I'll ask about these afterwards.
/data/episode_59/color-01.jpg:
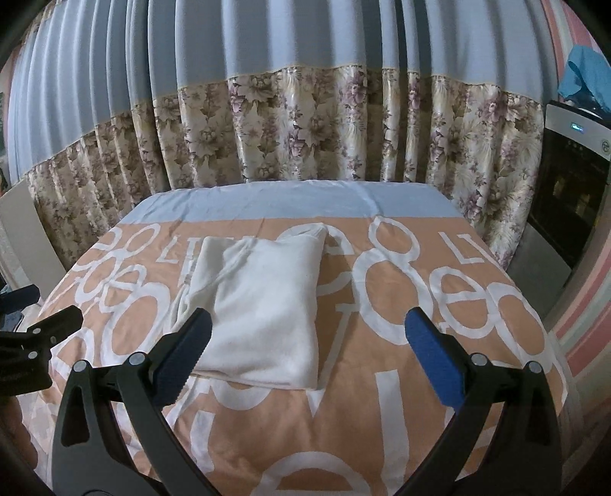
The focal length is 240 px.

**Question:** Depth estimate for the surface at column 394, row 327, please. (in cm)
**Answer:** 28.4 cm.

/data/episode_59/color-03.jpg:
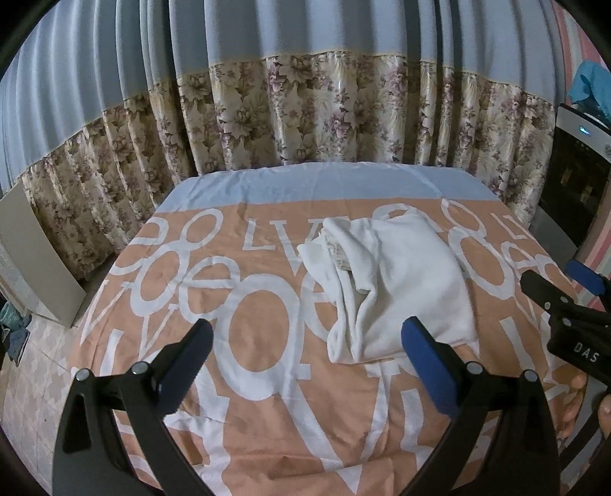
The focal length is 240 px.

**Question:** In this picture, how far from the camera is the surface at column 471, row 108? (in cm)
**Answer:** 62.5 cm.

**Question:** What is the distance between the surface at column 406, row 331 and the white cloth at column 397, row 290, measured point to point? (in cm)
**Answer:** 18.3 cm.

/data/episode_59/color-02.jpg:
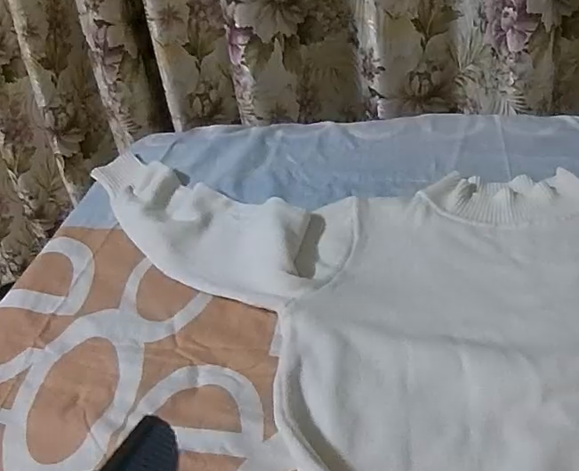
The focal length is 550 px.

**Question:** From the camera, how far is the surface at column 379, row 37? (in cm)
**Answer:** 83.7 cm.

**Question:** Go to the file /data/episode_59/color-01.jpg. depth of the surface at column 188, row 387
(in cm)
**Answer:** 21.2 cm.

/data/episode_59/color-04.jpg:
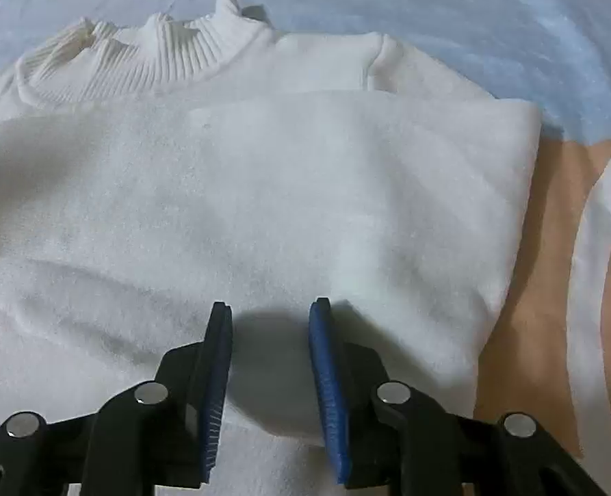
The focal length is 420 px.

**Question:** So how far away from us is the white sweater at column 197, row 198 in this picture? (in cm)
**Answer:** 15.6 cm.

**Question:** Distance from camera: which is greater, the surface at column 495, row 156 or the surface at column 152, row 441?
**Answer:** The surface at column 495, row 156.

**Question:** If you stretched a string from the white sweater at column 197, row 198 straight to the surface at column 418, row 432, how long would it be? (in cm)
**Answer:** 11.8 cm.

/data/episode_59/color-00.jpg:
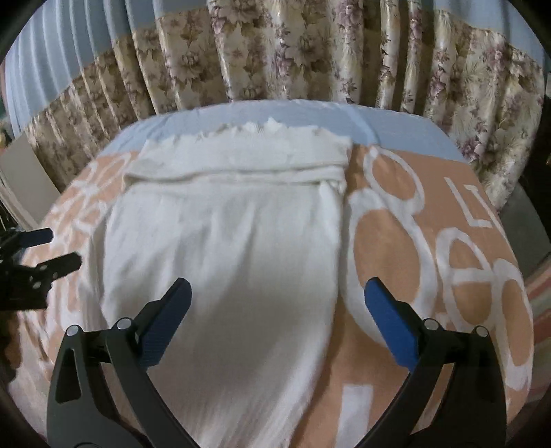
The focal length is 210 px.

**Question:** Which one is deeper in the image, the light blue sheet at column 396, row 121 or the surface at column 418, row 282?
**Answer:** The light blue sheet at column 396, row 121.

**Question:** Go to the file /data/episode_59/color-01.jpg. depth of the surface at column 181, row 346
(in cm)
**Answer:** 7.7 cm.

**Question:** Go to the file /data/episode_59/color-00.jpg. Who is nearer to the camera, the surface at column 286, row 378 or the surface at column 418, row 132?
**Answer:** The surface at column 286, row 378.

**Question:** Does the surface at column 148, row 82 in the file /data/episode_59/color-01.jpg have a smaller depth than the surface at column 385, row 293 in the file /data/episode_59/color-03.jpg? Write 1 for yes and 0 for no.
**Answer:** 0

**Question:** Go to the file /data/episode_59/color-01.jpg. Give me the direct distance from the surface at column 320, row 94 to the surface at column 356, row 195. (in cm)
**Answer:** 45.5 cm.

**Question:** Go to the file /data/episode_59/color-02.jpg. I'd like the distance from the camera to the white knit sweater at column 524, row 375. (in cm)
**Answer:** 34.0 cm.

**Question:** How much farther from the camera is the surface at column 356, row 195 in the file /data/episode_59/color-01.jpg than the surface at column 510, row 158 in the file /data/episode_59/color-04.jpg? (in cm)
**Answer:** 49.8 cm.

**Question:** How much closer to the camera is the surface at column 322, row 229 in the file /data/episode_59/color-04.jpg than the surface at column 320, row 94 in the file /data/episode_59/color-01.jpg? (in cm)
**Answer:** 61.6 cm.

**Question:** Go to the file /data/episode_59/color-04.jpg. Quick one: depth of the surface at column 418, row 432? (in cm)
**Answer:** 7.0 cm.

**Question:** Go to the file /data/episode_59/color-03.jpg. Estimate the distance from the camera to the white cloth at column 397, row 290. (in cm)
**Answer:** 27.3 cm.

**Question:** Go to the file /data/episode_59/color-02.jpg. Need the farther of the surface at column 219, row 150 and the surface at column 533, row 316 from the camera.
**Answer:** The surface at column 219, row 150.

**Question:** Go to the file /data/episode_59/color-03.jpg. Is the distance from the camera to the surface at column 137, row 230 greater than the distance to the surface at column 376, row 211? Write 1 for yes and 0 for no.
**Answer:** 1

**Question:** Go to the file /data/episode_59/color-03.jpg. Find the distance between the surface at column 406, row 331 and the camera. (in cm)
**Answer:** 10.2 cm.

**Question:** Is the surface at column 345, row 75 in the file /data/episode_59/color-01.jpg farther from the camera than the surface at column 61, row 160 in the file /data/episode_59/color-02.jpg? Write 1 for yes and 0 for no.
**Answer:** 0

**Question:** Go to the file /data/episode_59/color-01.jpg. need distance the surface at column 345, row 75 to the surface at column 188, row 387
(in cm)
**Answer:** 92.8 cm.

